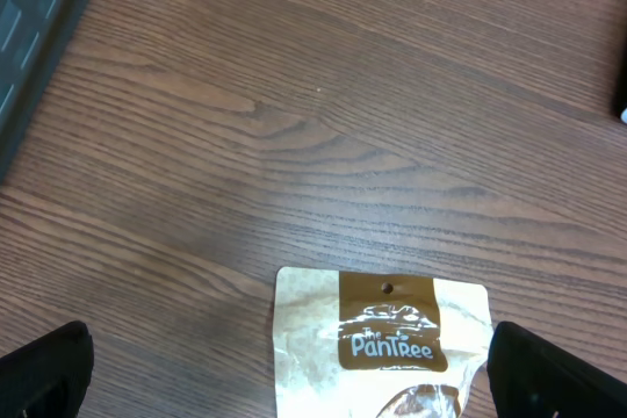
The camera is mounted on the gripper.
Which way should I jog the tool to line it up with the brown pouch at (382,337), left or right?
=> right
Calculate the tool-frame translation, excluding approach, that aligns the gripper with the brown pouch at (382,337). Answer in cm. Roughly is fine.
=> right by 6, down by 11
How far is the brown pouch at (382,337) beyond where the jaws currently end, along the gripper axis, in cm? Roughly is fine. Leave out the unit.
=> 11
